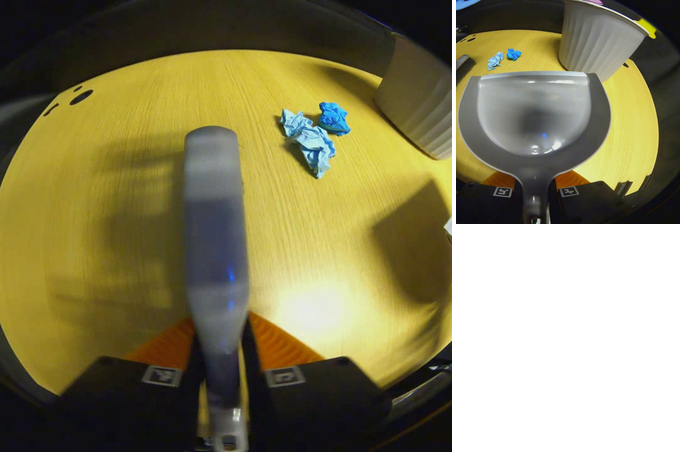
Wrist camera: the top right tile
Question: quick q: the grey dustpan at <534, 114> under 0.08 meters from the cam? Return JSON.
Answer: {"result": false}

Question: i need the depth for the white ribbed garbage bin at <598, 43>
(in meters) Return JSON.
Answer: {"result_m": 0.171}

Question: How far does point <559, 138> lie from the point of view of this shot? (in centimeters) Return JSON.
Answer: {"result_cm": 15.4}

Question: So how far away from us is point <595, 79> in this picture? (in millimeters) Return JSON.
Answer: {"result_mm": 182}

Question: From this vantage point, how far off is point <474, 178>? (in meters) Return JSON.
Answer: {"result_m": 0.114}

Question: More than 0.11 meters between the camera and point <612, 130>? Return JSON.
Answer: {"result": true}

